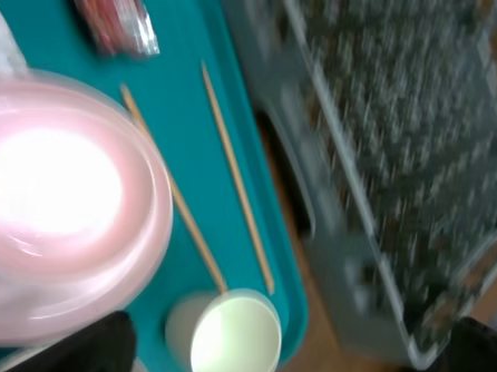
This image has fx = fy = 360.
Input: Compute the lateral displacement of the cup at <223, 330> from the center of the fingertips. Roughly is fine.
Output: It's 5 cm left.
Input: How far to go forward till I'm level with the cup at <223, 330>? Roughly is fine.
Output: Looks like 14 cm.
